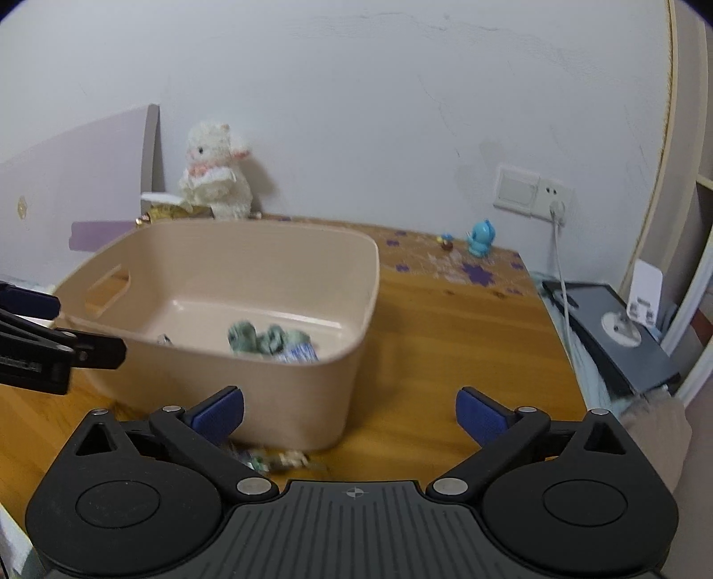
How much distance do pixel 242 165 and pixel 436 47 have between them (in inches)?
18.81

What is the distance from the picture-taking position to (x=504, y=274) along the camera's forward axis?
55.3 cm

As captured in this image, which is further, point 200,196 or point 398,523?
point 200,196

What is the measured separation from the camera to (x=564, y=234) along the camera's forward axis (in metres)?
0.608

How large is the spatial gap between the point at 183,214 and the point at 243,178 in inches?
6.55

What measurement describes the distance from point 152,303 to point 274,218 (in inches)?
14.89

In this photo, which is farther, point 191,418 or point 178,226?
point 178,226

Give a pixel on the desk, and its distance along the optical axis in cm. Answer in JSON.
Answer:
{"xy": [446, 339], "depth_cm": 39.2}

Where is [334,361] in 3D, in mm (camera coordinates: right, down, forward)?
(-11, 27, 184)

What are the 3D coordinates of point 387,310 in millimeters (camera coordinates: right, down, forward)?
(42, -3, 434)

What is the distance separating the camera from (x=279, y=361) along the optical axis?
17.6 centimetres

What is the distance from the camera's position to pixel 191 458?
0.063 m

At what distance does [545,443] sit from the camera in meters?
0.078

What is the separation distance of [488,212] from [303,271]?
0.450 m

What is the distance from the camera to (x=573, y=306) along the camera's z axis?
0.544 metres

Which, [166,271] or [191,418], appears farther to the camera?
[166,271]

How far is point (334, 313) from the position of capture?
38.3 cm

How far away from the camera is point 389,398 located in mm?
312
